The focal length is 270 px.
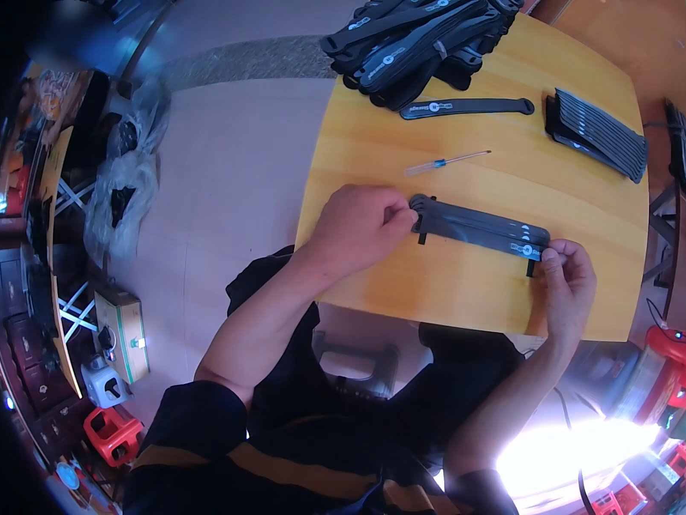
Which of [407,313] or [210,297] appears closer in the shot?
[407,313]

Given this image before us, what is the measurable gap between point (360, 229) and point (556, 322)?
0.803ft

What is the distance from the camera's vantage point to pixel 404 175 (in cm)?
30.6

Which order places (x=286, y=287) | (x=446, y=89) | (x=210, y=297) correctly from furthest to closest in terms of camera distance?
1. (x=210, y=297)
2. (x=446, y=89)
3. (x=286, y=287)

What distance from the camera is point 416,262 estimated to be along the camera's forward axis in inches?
12.62

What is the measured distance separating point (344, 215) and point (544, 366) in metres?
0.291

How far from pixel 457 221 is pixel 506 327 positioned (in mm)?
163

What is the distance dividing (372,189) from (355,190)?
0.017 m

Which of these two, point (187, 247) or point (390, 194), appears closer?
point (390, 194)

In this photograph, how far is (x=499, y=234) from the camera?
29.1cm

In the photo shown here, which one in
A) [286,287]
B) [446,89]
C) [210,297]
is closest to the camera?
[286,287]

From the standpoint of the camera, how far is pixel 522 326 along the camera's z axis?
29.4 cm

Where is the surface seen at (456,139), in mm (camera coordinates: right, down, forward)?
(140, -152, 292)

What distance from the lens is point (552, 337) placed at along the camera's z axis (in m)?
0.229

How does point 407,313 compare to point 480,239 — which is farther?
point 407,313

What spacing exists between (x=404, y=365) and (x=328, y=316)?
0.950ft

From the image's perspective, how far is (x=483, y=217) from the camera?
29.5 cm

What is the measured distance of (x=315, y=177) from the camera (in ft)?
1.071

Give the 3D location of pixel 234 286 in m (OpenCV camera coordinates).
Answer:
(-0.164, 0.043, 0.375)

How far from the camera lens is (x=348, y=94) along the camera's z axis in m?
0.314

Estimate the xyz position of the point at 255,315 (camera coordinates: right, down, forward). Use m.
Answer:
(-0.100, 0.064, 0.280)

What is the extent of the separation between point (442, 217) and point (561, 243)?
16.3 cm

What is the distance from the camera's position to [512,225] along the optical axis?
0.945 ft
